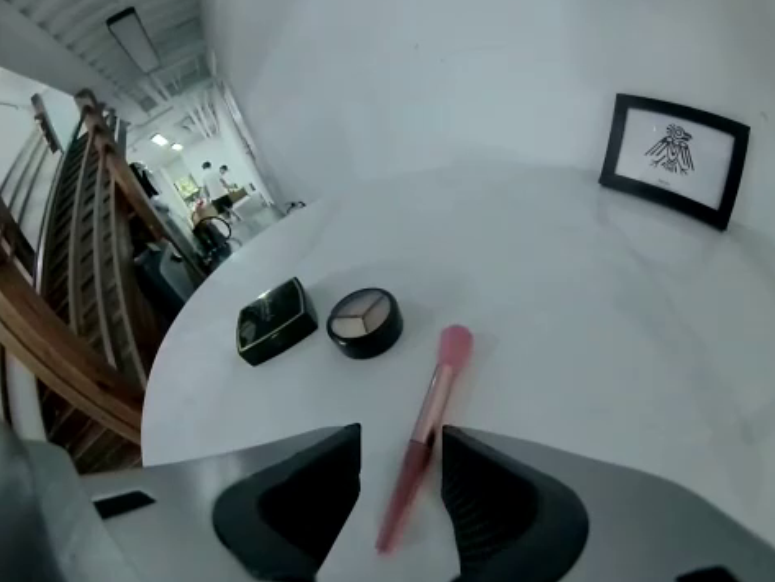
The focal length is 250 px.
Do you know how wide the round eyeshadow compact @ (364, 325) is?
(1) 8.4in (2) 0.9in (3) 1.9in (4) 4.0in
3
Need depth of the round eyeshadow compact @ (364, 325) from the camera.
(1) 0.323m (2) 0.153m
2
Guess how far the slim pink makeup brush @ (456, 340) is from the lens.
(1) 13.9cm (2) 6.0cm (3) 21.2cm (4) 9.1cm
1
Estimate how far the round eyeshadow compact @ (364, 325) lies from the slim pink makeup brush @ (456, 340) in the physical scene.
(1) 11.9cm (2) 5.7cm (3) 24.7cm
2
